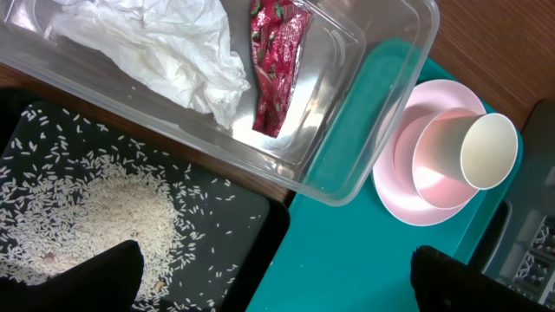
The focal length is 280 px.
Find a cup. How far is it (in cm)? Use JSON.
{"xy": [466, 150], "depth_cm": 28.8}
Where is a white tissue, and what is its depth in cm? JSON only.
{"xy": [162, 37], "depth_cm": 23.3}
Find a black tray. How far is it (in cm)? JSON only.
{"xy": [249, 250], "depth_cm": 32.5}
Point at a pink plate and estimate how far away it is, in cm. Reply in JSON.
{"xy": [438, 95], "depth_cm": 34.9}
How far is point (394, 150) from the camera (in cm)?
34.5
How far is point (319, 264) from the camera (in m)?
0.355
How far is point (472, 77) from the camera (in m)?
0.380
